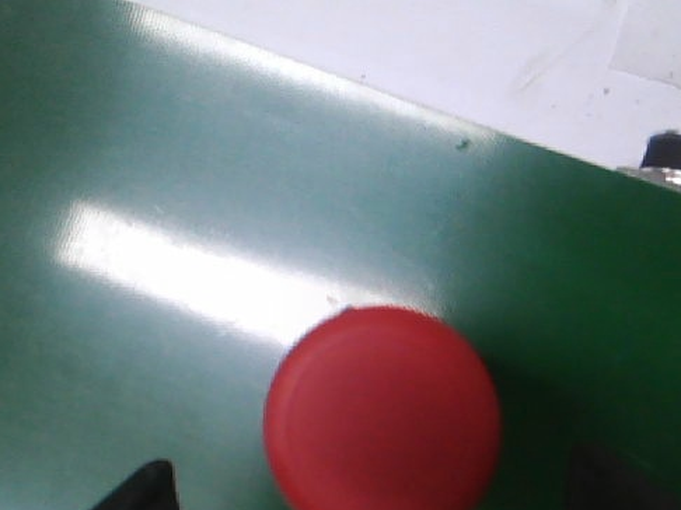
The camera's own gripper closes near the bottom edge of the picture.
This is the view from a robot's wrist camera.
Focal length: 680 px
**Question:** Which horizontal and vertical shift centers the end effector on the red button seen at (384,418), in mm?
**Answer:** right: 1 mm, up: 12 mm

**Question:** How far must the jaws travel forward to reach the level of the red button seen at (384,418), in mm?
**Answer:** 8 mm

